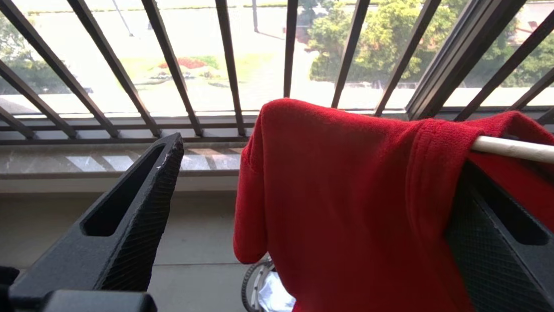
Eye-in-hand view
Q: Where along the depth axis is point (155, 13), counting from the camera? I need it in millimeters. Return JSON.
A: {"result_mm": 641}
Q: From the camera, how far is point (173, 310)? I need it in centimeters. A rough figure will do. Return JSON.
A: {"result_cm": 111}
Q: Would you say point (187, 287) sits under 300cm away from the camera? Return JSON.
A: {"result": true}
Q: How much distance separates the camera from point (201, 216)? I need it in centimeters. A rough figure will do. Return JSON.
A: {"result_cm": 124}
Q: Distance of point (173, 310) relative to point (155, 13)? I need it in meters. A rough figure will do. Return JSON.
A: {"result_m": 0.94}
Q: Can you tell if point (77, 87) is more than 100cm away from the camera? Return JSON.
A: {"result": false}
